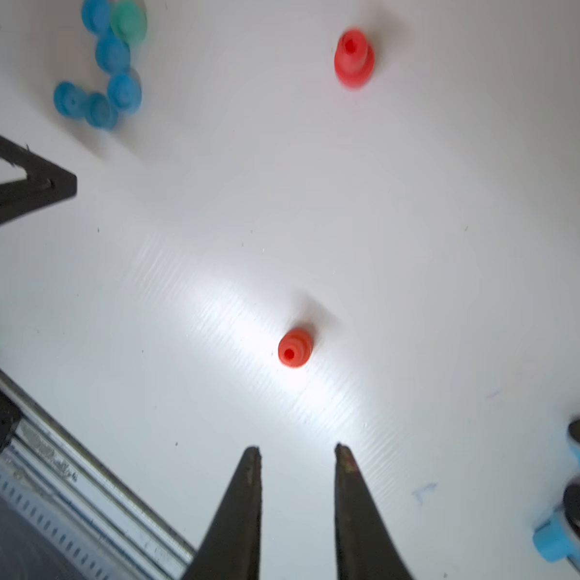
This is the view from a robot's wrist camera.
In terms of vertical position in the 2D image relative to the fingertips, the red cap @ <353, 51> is further up.
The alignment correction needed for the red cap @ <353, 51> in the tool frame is 3 cm right and 12 cm up.
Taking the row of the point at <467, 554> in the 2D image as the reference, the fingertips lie above it.
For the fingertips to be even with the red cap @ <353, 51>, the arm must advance 17 cm.
